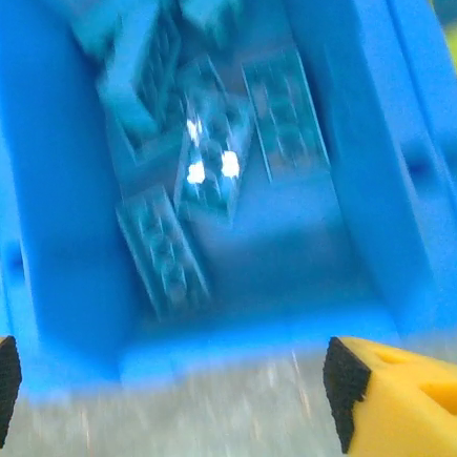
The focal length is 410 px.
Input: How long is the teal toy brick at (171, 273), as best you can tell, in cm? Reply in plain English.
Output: End to end, the teal toy brick at (171, 273) spans about 7.3cm.
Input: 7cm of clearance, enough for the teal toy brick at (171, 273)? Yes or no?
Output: yes
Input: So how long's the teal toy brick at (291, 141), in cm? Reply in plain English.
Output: From one end to the other, the teal toy brick at (291, 141) is roughly 6.6cm.
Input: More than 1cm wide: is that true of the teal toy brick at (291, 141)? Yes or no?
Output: yes
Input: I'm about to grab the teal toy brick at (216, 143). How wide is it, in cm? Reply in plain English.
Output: The teal toy brick at (216, 143) has a width of 3.6cm.
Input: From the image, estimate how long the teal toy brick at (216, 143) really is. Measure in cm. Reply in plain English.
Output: The estimated length of the teal toy brick at (216, 143) is 6.7cm.
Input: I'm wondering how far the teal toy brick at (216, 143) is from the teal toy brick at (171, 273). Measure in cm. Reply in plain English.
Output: The vector from the teal toy brick at (171, 273) to the teal toy brick at (216, 143) has a length of 7.6cm.
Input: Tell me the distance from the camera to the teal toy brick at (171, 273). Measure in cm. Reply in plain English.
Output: The distance from the camera to the teal toy brick at (171, 273) is 23.0cm.
